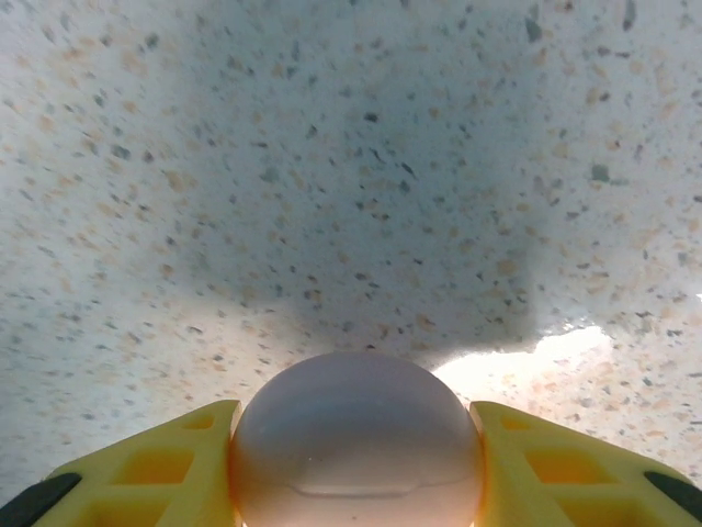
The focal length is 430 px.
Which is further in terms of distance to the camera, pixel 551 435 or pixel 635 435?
pixel 635 435

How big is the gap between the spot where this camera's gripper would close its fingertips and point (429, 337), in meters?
0.03

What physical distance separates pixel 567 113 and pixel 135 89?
9.6 cm

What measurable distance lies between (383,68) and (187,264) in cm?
7.1

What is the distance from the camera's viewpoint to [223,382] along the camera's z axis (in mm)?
130

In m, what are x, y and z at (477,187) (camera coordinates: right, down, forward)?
(0.027, -0.018, 0.093)

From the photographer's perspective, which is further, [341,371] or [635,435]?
[635,435]

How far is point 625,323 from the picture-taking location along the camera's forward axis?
9.8 centimetres

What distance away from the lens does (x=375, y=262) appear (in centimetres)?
10.5

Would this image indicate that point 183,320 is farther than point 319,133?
Yes

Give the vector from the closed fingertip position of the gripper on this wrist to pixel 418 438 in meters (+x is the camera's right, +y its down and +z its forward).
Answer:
(0.010, -0.005, -0.019)

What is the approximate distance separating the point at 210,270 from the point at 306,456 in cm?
6.1

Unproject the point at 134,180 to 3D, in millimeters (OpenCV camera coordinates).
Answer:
(-56, -23, 110)

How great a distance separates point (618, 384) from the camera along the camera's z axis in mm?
104

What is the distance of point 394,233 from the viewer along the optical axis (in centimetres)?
10.1

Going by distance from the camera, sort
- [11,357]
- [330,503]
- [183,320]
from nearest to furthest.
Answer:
[330,503] < [183,320] < [11,357]

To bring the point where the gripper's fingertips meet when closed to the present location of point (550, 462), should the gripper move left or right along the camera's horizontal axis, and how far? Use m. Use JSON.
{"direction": "right", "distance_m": 0.031}

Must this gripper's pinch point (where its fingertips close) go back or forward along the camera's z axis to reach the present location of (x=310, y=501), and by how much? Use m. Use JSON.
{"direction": "back", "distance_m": 0.019}

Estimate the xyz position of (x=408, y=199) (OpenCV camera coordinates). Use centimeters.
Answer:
(1.3, -1.6, 9.8)

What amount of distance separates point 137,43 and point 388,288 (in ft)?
0.27

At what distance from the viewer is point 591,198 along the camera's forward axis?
0.09 meters

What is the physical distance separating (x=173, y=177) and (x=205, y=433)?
6.4 cm

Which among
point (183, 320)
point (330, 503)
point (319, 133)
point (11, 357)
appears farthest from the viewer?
point (11, 357)

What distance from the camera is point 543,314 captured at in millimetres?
101

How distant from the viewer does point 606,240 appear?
92 millimetres

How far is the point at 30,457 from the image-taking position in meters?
0.17

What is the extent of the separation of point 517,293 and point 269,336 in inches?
2.61
